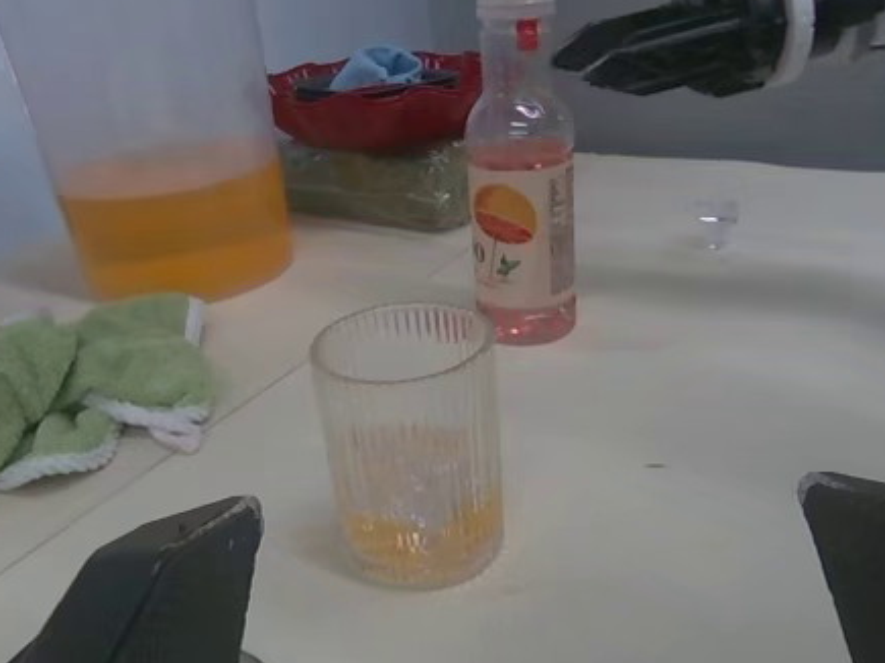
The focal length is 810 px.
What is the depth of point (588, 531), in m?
0.34
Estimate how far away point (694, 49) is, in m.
0.40
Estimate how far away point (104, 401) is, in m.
0.42
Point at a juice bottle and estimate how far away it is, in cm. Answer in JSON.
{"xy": [521, 125], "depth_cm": 41.9}
